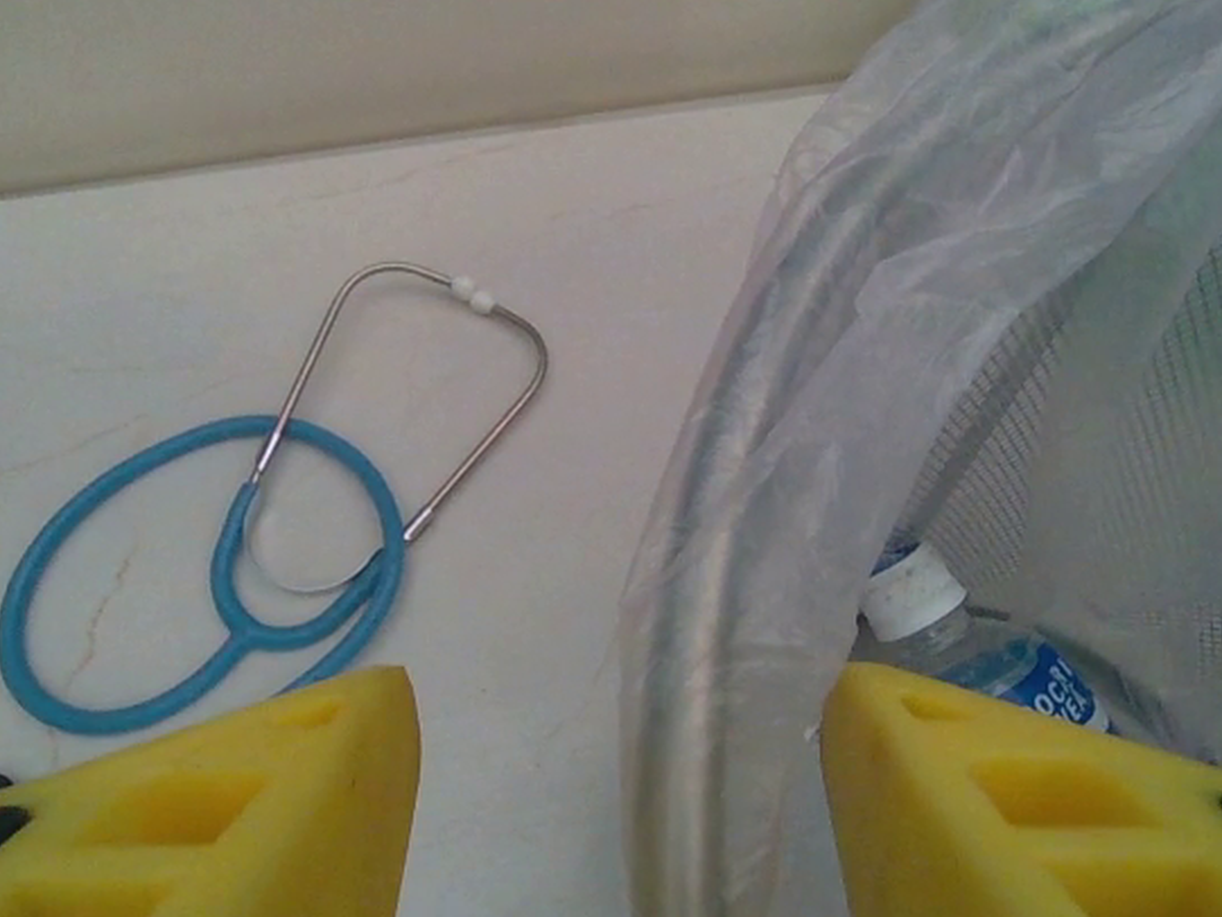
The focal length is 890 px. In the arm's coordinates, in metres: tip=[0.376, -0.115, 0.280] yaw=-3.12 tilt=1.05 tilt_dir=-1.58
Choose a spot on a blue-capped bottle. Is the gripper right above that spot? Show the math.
Blue-capped bottle: pixel (915, 613)
Going straight down, the gripper lands at: (578, 900)
Error right in the image ≈ 0.102 m
Error up in the image ≈ 0.071 m
Image right, in the arm's axes = (cos(yaw), sin(yaw)) = (cos(-3.12), sin(-3.12)) = (-1.000, -0.022)
Image up, in the arm's axes = (-sin(yaw), cos(yaw)) = (0.022, -1.000)
Move = error right × image right + error up × image up = 0.102 × (-1.000, -0.022) + 0.071 × (0.022, -1.000) = (-0.100, -0.073) m
Target = tip + move = (0.376, -0.115) + (-0.100, -0.073) = (0.276, -0.188) m
Length of the move = √((-0.100)² + (-0.073)²) = 0.124 m
Lined up (within 0.02 m)? 0.124 ≥ 0.02, so no
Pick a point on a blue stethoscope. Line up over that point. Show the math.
Blue stethoscope: pixel (369, 590)
Going straight down, the gripper lands at: (578, 900)
Error right in the image ≈ -0.088 m
Error up in the image ≈ 0.110 m
Image right, in the arm's axes = (cos(yaw), sin(yaw)) = (cos(-3.12), sin(-3.12)) = (-1.000, -0.022)
Image up, in the arm's axes = (-sin(yaw), cos(yaw)) = (0.022, -1.000)
Move = error right × image right + error up × image up = -0.088 × (-1.000, -0.022) + 0.110 × (0.022, -1.000) = (0.090, -0.108) m
Target = tip + move = (0.376, -0.115) + (0.090, -0.108) = (0.466, -0.223) m
Length of the move = √(0.090² + (-0.108)²) = 0.141 m
Lined up to begin with (within 0.02 m)? 0.141 ≥ 0.02, so no
